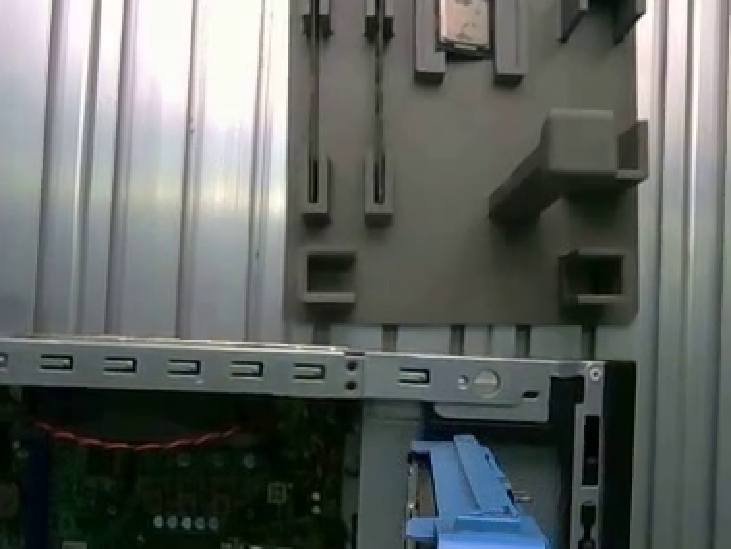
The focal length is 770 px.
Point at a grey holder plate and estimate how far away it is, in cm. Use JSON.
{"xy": [468, 194], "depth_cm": 44.9}
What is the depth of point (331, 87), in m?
0.443
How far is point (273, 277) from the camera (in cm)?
44.7
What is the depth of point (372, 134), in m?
0.444
